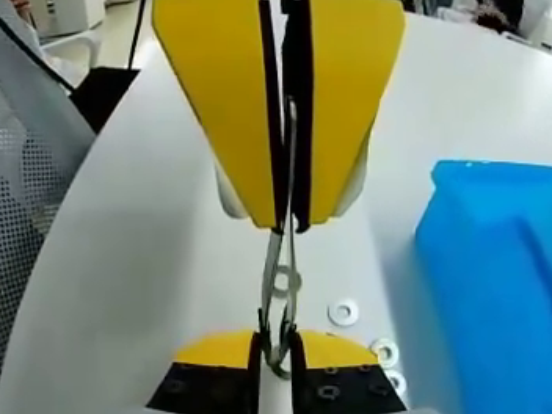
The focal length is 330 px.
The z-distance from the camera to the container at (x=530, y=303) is 16 cm.
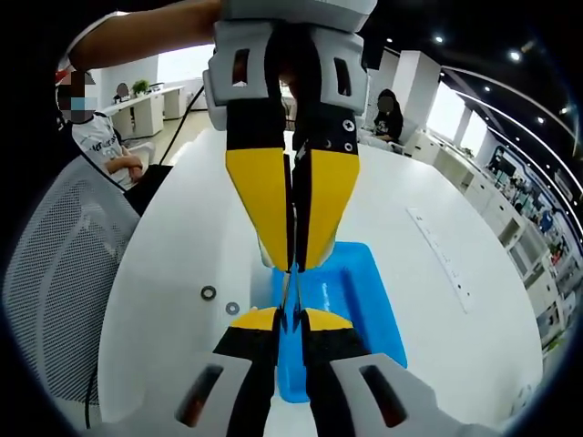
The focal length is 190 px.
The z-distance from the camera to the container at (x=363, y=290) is 22 cm.
